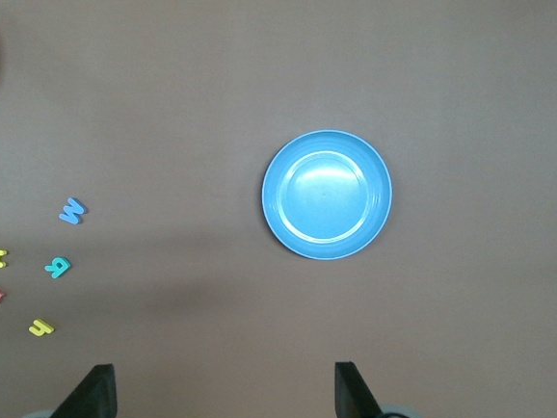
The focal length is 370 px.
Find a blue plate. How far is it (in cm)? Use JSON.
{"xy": [327, 193], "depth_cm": 58.5}
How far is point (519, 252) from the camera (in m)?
0.595
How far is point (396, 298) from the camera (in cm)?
60.9
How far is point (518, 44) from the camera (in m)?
0.555
